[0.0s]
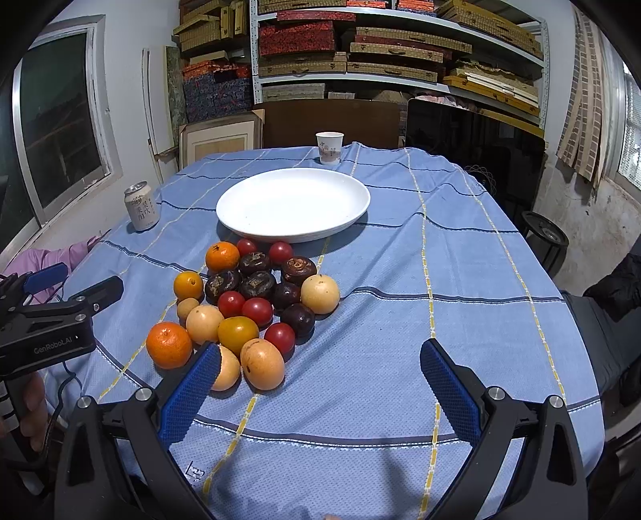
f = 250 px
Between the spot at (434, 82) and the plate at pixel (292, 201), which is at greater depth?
The spot at (434, 82).
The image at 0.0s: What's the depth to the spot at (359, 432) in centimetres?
16.0cm.
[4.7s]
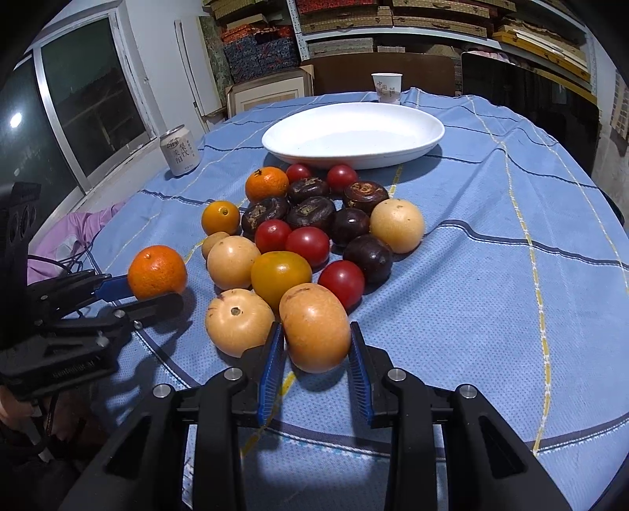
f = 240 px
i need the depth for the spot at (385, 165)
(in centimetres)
23.3cm.
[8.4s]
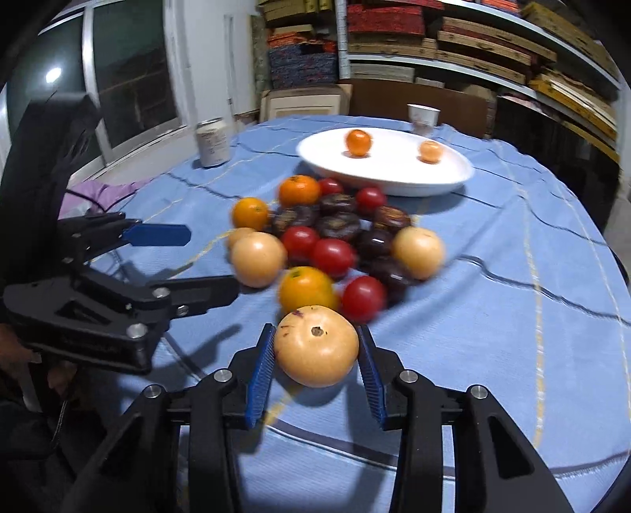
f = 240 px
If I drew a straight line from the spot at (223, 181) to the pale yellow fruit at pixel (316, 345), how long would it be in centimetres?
33.0cm.
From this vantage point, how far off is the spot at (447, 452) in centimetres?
8.1cm.
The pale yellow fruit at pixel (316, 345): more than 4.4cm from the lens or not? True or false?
True.
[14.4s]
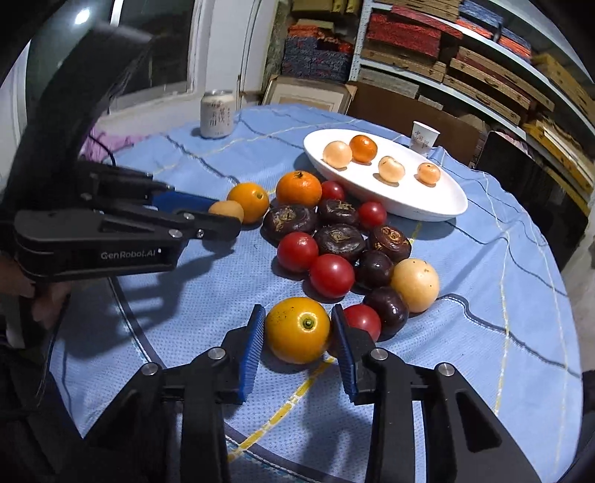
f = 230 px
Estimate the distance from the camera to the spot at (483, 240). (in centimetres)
25.9cm.
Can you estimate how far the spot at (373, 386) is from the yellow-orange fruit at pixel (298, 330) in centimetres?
4.7cm.
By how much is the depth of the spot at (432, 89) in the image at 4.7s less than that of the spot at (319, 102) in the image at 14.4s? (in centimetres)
31.8cm.
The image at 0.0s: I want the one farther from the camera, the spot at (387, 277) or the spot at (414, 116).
The spot at (414, 116).
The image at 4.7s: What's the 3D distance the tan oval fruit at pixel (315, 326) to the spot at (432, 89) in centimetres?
145.8cm.
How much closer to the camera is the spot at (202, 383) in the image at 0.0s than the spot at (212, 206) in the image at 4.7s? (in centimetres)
11.6cm.
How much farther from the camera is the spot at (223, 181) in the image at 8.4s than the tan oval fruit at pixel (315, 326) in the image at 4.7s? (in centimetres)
24.1cm.
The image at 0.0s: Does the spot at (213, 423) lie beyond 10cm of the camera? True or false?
True.
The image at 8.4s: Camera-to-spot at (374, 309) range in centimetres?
14.2cm.
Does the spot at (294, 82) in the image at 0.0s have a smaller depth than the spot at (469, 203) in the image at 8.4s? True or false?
False.
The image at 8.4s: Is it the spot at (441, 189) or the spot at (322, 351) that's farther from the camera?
The spot at (441, 189).
